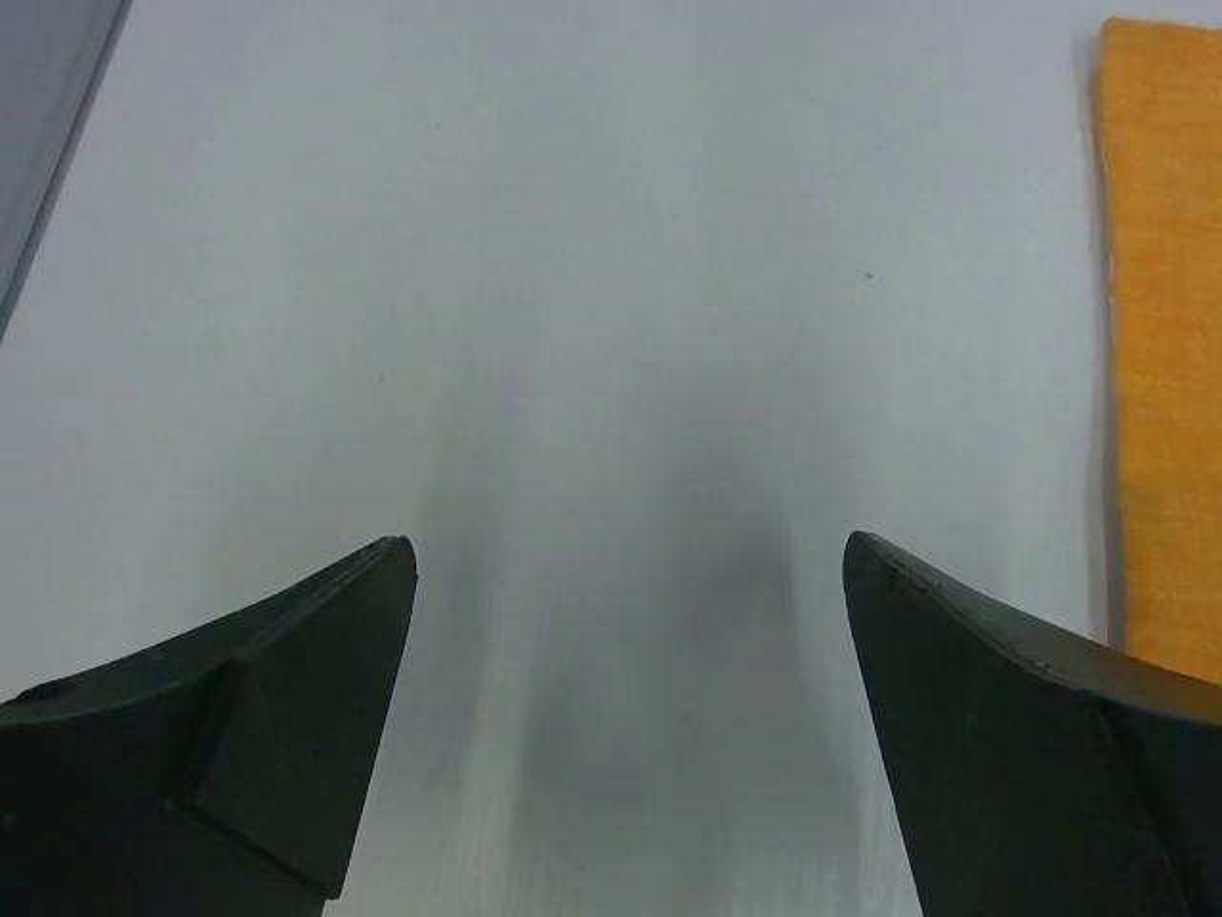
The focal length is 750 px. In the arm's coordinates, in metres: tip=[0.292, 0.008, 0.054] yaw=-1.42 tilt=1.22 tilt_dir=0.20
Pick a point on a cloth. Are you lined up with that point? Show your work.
Cloth: pixel (1159, 71)
Where the gripper would land if lowered vertically: (647, 587)
Offset right in the image: about 0.143 m
Offset up in the image: about 0.134 m
Image right, in the arm's axes = (cos(yaw), sin(yaw)) = (cos(-1.42), sin(-1.42)) = (0.150, -0.989)
Image up, in the arm's axes = (-sin(yaw), cos(yaw)) = (0.989, 0.150)
Move = offset right * image right + offset up * image up = 0.143 * (0.150, -0.989) + 0.134 * (0.989, 0.150) = (0.154, -0.121) m
Target = tip + move = (0.292, 0.008) + (0.154, -0.121) = (0.446, -0.113) m
Length of the move = sqrt(0.154^2 + (-0.121)^2) = 0.196 m
Lined up (within 0.02 m)? 0.196 >= 0.02, so no
